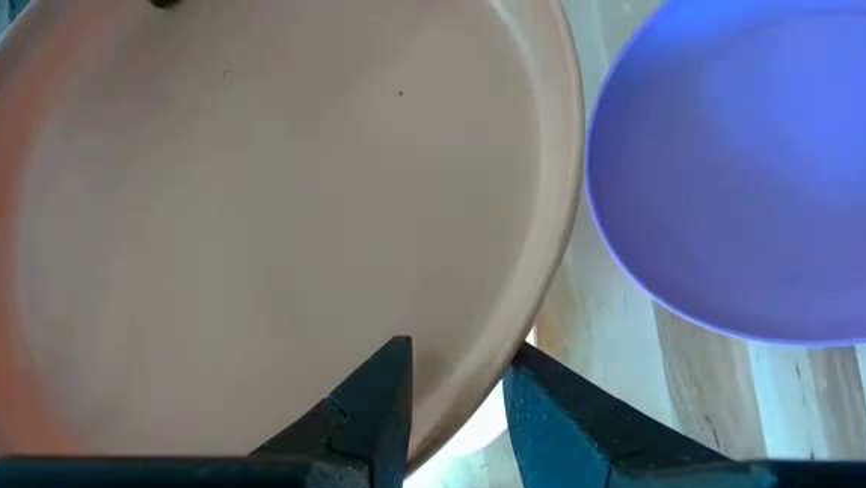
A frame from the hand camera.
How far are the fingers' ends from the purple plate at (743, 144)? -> 242 mm
